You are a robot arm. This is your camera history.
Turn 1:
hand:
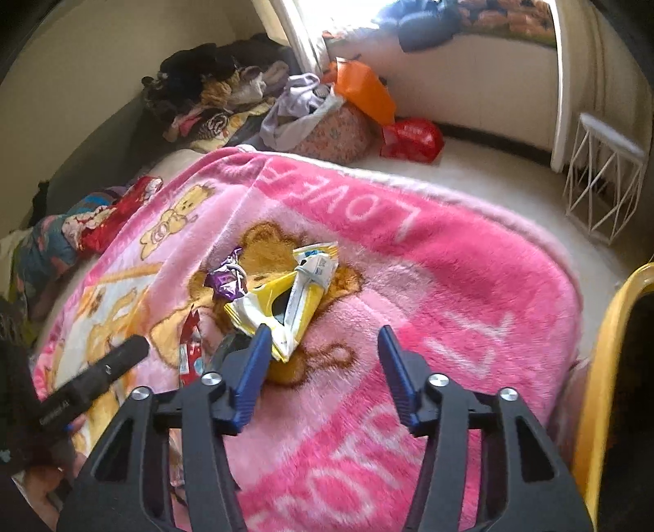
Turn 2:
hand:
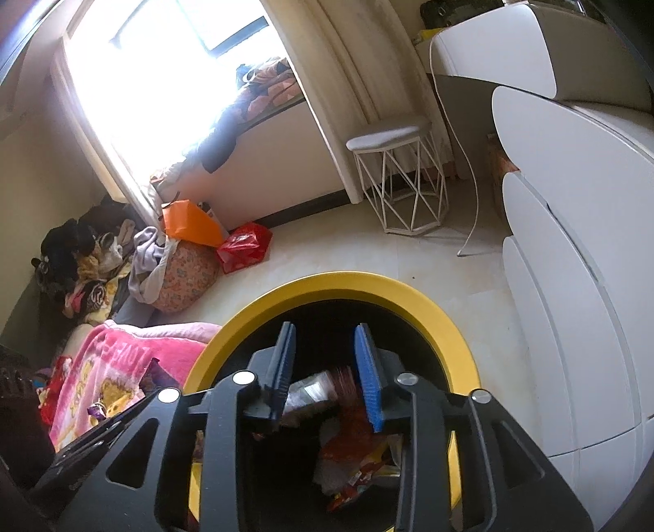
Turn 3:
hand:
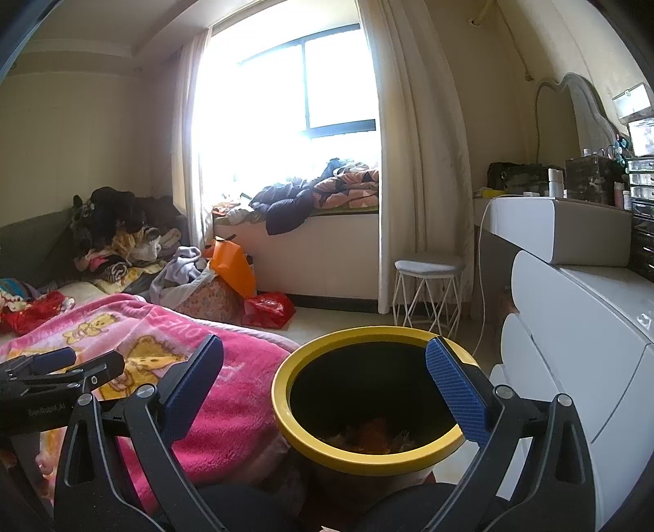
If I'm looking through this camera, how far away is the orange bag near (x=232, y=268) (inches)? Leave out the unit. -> 61.9
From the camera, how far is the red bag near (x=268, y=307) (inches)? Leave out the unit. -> 62.1
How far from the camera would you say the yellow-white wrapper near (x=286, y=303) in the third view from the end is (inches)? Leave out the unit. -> 7.2
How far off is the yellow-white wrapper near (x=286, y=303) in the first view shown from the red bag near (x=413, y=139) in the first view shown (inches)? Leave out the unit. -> 48.4
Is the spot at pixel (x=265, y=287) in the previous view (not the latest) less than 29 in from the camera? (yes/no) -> No.
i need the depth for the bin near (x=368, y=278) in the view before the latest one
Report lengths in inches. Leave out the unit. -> 8.6
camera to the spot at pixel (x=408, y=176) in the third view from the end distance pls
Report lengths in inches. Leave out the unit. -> 43.0
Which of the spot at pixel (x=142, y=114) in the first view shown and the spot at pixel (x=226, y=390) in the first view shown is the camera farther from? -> spot at pixel (x=142, y=114) in the first view shown
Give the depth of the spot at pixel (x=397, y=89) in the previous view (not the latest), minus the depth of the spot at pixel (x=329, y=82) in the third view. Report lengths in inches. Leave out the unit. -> -42.2
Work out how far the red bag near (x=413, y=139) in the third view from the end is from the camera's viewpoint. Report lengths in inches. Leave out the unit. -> 43.1
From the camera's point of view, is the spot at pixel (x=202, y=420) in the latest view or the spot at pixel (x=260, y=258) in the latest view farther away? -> spot at pixel (x=260, y=258) in the latest view
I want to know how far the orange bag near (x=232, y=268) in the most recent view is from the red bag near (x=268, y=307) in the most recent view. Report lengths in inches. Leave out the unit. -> 13.7
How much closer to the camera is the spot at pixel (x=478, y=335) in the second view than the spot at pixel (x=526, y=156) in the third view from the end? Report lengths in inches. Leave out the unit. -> 11.2
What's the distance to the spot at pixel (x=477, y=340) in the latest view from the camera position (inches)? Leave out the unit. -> 43.9
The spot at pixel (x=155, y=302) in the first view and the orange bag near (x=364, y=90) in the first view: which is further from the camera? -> orange bag near (x=364, y=90) in the first view
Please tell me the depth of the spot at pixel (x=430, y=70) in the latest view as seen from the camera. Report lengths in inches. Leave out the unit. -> 38.8
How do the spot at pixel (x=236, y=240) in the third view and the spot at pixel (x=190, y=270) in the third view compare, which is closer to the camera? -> spot at pixel (x=190, y=270) in the third view
